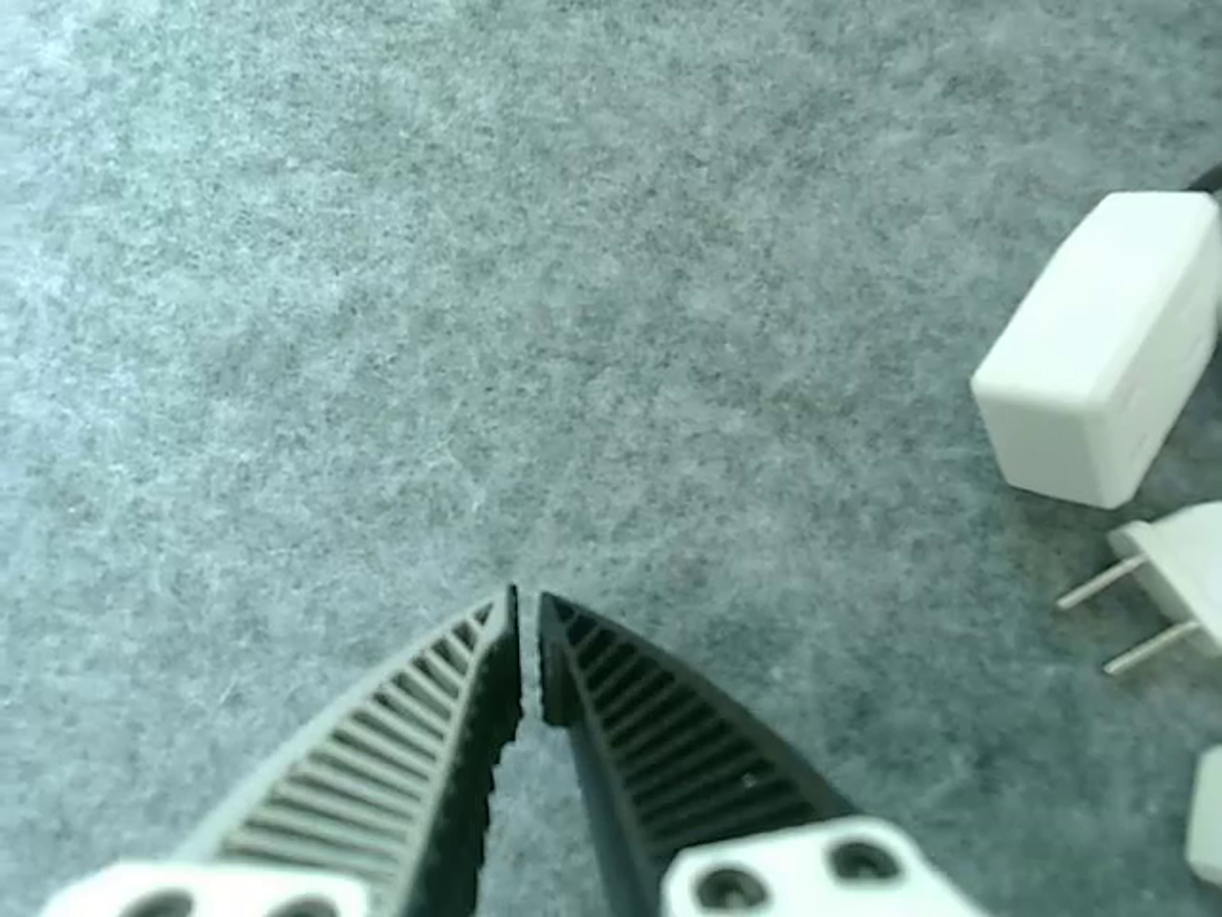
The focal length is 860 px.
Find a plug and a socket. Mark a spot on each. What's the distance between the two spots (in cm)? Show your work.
Plug: pixel (1165, 583), depth ≈ 14.3 cm
Socket: pixel (1108, 348), depth ≈ 13.4 cm
Offset across the image ≈ 4.0 cm
Depth offset = 14.3 - 13.4 = 0.9 cm
Distance = √(offset across the image² + depth offset²) = √(4.0² + 0.9²) = 4.1 cm
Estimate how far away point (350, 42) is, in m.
0.194
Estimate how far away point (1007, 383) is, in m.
0.139
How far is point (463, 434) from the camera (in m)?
0.167
